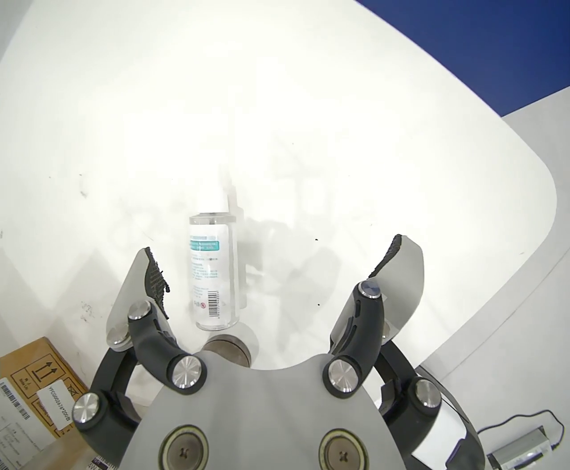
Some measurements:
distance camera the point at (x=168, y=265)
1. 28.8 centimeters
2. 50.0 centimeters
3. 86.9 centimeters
3
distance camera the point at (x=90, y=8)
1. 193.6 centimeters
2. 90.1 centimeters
2
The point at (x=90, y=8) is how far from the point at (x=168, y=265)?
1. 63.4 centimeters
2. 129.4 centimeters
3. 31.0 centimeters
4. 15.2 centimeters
2
